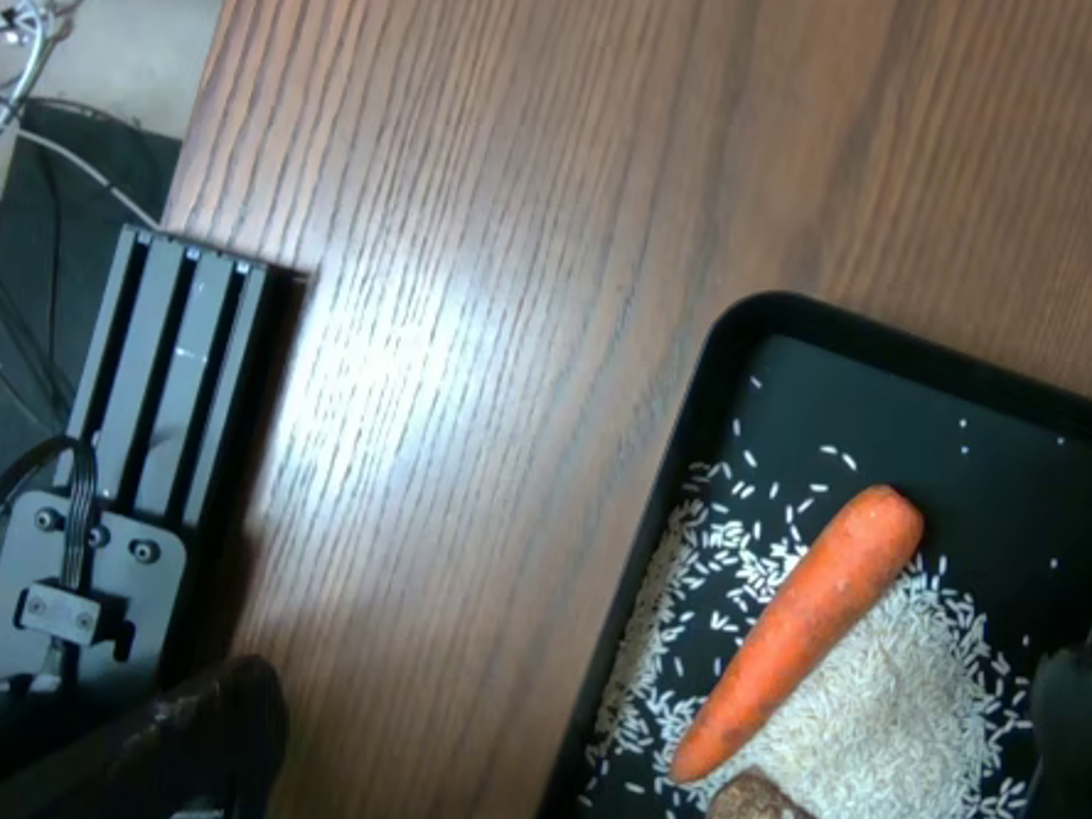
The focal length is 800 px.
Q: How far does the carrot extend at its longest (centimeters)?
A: 13.4 cm
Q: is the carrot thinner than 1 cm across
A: No
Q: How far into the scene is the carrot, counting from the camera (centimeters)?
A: 28.0 cm
